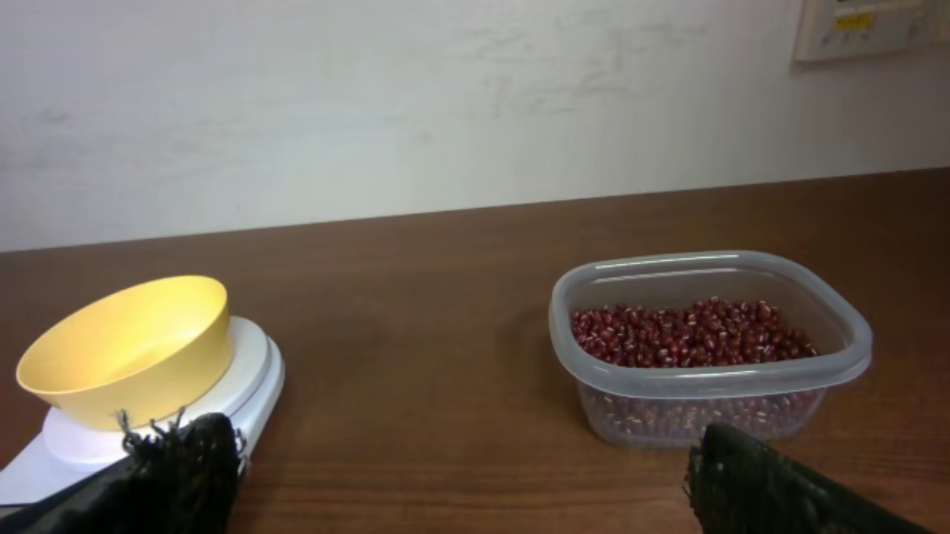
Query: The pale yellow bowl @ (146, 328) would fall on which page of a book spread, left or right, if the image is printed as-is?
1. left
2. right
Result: 1
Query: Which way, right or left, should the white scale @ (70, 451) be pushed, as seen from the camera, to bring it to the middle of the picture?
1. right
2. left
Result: 1
